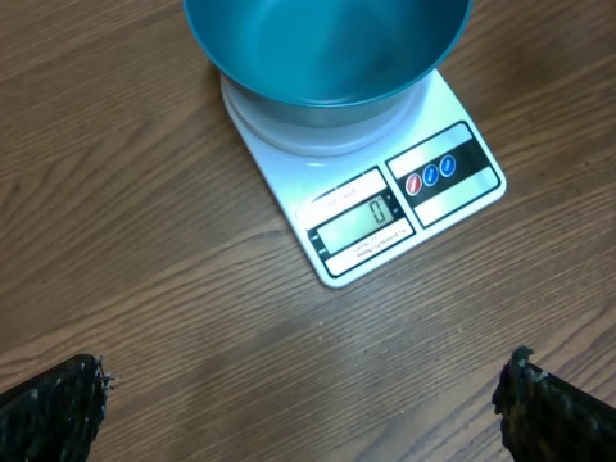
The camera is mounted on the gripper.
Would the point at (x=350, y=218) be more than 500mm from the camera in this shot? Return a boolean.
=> false
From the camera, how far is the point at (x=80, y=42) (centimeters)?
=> approximately 35.0cm
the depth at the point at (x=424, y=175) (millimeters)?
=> approximately 297mm
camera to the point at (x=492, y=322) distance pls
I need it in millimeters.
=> approximately 293mm
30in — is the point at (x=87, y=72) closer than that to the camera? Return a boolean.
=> true
